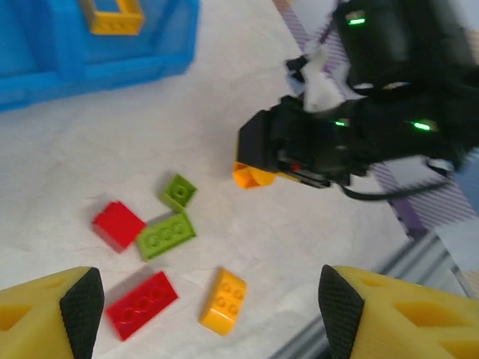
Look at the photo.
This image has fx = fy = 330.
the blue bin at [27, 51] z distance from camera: 0.366 m
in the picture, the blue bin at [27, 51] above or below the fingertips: above
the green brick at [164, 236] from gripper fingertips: 0.266 m
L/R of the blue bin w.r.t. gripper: left
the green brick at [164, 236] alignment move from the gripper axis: left by 0.047 m, down by 0.155 m
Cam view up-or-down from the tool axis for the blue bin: up
